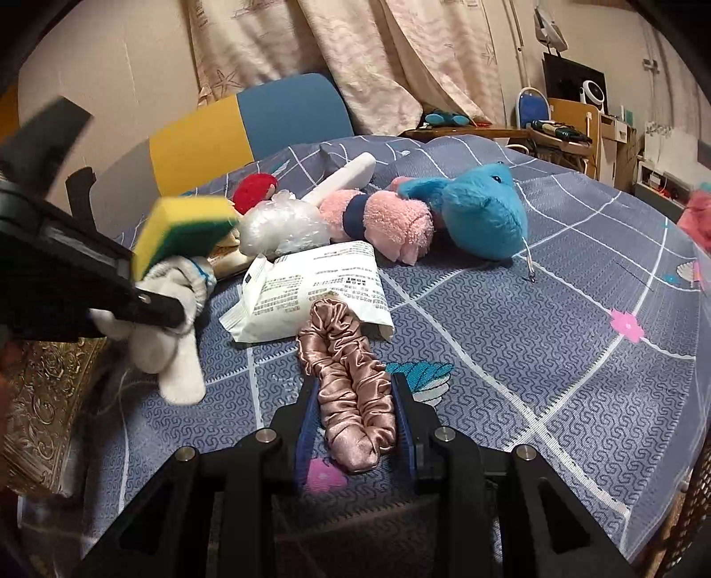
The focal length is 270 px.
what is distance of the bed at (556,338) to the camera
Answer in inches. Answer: 4.6 in
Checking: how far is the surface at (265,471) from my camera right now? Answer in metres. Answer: 0.063 m
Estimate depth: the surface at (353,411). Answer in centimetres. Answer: 10.4 cm
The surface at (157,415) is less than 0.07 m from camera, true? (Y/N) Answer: N
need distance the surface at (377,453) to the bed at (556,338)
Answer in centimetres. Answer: 11.0 cm
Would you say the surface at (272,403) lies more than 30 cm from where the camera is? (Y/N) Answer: N
